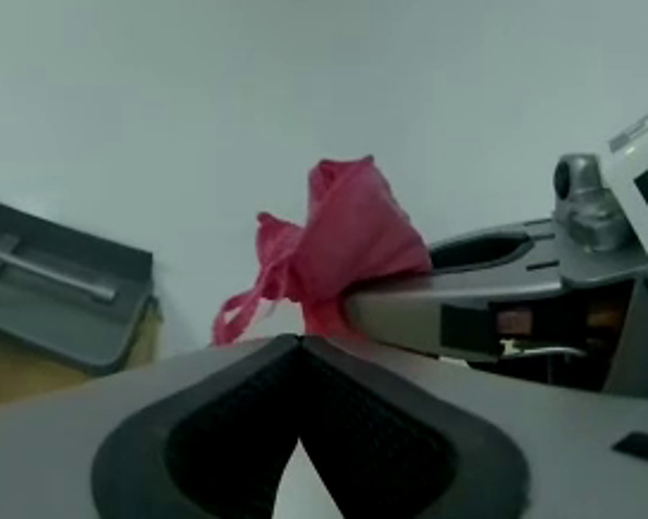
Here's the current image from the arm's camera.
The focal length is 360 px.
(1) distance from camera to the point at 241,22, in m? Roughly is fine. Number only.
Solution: 0.21
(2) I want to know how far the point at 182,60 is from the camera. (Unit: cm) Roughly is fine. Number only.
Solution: 22
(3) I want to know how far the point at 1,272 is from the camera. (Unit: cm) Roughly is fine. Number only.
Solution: 26
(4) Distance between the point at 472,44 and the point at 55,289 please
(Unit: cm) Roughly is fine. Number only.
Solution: 40
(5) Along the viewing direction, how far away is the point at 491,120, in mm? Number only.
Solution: 265
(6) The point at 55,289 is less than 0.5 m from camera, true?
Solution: Yes
